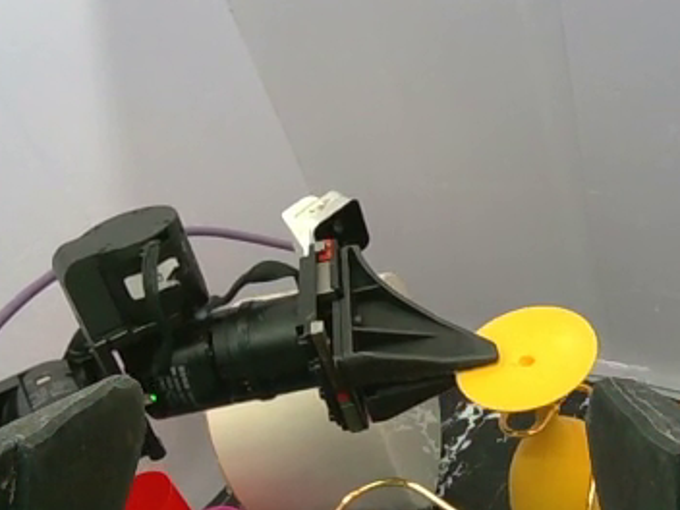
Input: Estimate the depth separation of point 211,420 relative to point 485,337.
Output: 30.1 centimetres.
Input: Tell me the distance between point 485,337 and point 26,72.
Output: 58.5 centimetres.
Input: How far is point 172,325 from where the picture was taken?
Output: 42.5 centimetres.
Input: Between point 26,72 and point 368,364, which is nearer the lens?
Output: Point 368,364.
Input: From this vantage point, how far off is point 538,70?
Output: 73.4 centimetres.
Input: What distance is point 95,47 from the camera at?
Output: 83.0 centimetres.
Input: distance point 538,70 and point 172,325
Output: 47.2 centimetres.
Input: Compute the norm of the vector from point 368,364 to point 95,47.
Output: 58.2 centimetres.
